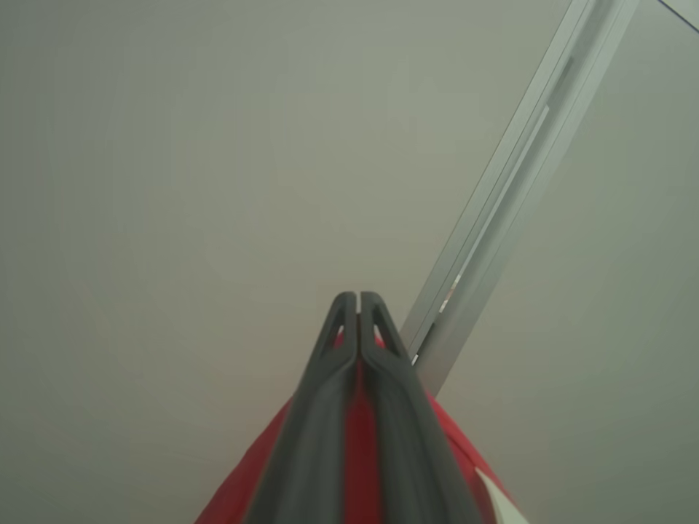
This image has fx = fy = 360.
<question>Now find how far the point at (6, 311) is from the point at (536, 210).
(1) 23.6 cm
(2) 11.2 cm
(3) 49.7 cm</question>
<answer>3</answer>
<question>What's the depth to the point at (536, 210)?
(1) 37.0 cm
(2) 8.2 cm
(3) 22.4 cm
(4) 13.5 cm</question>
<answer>1</answer>
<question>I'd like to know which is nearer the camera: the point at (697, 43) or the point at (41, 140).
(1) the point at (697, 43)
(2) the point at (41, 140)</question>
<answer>2</answer>
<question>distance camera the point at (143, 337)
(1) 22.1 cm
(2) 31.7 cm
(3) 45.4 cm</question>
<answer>2</answer>
